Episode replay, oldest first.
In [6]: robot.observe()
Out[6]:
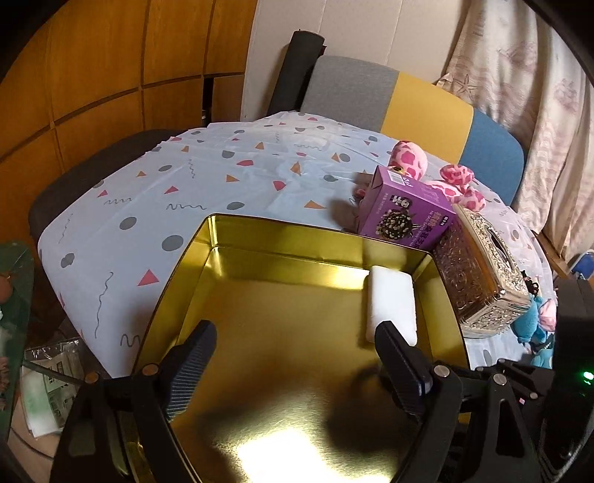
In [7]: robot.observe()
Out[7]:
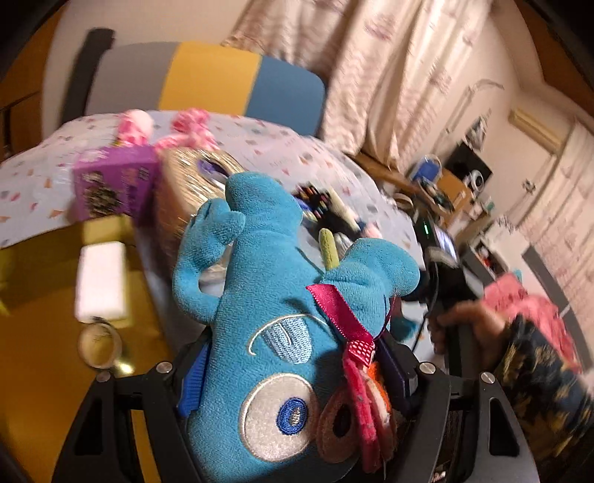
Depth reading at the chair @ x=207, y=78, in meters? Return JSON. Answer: {"value_m": 0.667}
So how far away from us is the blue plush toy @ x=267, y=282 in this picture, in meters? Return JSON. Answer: {"value_m": 0.104}
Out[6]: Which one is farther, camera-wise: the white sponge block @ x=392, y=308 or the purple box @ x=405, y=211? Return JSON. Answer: {"value": "purple box"}
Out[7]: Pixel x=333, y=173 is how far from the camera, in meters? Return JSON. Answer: {"value_m": 0.638}
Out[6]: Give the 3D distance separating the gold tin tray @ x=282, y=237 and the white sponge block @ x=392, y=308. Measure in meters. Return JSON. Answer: {"value_m": 0.145}
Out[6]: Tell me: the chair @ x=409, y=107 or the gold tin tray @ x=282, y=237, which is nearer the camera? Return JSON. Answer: {"value": "gold tin tray"}
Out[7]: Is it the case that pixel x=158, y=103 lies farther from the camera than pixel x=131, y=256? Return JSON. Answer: {"value": true}
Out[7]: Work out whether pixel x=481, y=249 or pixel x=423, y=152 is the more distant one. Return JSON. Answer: {"value": "pixel x=481, y=249"}
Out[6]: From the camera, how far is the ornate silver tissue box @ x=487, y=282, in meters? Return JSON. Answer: {"value_m": 0.185}
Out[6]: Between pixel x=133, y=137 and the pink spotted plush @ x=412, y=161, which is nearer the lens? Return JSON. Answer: {"value": "pink spotted plush @ x=412, y=161"}
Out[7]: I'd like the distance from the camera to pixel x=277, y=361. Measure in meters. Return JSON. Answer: {"value_m": 0.082}
